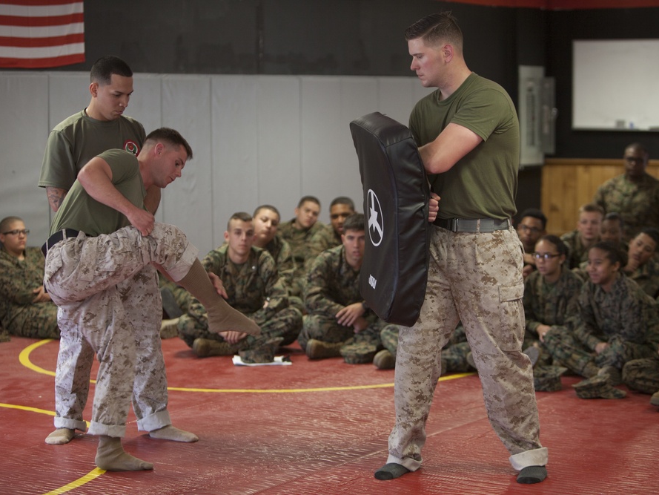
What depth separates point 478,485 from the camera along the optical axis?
3764mm

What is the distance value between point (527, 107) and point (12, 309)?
21.9ft

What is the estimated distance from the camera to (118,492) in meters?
3.75

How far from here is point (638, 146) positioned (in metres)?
9.83

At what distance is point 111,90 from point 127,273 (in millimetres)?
1020

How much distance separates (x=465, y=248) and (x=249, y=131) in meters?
6.11

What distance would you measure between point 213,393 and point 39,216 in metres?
3.69

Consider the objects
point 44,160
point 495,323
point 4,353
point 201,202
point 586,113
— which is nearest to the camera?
point 495,323

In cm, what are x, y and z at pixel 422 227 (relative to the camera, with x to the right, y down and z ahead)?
(36, -8, 361)

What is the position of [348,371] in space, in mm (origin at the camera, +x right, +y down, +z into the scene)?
(126, 842, 6273)

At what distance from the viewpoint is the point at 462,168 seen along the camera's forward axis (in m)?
3.72

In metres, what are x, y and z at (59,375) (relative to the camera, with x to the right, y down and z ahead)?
(-1.28, 0.61, 4.39)

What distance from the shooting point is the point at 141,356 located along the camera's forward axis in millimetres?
4409

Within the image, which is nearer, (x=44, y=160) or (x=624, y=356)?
(x=44, y=160)

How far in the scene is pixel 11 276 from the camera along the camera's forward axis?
795cm

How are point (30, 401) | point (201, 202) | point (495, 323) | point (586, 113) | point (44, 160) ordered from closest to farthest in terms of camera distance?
point (495, 323), point (44, 160), point (30, 401), point (201, 202), point (586, 113)

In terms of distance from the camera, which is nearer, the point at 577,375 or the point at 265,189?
the point at 577,375

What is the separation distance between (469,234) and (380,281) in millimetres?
409

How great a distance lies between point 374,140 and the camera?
142 inches

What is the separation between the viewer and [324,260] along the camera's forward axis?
22.8 ft

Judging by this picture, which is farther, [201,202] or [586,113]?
[586,113]

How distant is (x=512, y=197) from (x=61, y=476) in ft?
7.37

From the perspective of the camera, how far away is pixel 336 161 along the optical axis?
9984 millimetres
